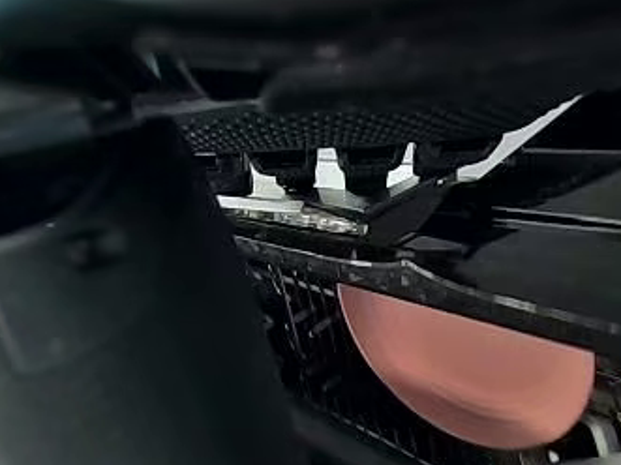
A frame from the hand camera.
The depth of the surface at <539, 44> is 5.7 cm.
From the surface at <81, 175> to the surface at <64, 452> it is 3.2 cm.
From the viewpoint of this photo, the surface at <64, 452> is 6.4 cm away.
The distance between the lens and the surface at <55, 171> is 6.4 cm.
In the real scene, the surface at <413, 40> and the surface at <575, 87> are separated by 2.0 cm, point to point.
